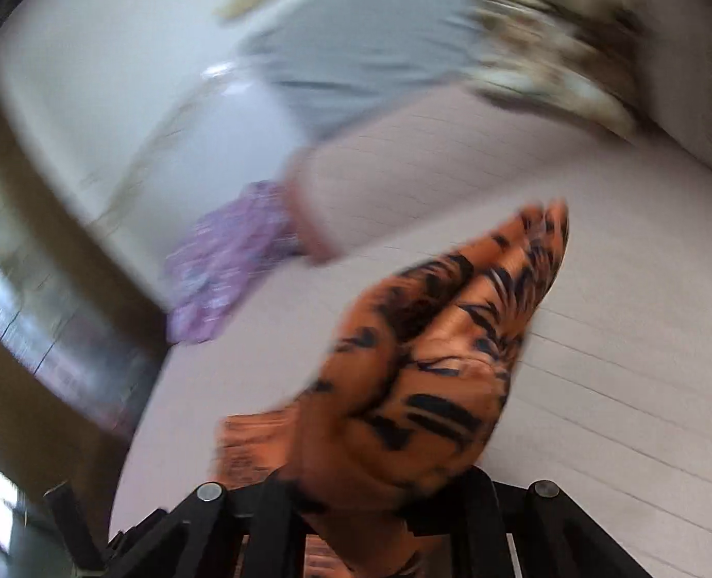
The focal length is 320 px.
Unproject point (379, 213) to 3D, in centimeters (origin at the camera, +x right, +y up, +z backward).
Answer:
(4.6, 15.2, -62.5)

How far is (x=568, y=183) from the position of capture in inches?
17.08

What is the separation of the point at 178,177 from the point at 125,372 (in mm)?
778

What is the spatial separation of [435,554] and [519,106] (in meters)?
0.646

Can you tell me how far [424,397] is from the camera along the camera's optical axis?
6.1cm

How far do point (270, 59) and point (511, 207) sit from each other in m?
0.661

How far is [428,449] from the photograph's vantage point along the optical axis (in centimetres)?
5.8

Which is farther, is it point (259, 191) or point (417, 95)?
point (259, 191)

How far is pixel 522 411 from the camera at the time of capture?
23.9 cm

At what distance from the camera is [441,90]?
53.8 centimetres

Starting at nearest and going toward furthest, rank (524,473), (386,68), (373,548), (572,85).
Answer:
1. (373,548)
2. (524,473)
3. (572,85)
4. (386,68)

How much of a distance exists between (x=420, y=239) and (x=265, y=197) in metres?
0.444

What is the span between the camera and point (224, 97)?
29.77 inches

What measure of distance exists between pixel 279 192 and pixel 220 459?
575 millimetres

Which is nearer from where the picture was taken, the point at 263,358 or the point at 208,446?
the point at 208,446

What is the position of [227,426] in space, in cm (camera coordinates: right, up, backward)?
(-20.0, -20.6, -42.5)

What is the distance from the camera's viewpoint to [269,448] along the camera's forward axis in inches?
13.70

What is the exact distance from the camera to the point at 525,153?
488 millimetres

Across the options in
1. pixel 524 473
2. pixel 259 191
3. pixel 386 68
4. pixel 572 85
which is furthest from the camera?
pixel 259 191

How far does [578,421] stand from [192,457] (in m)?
0.564

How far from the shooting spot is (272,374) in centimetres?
49.4

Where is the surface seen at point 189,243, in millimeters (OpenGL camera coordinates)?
(-536, 157, -917)
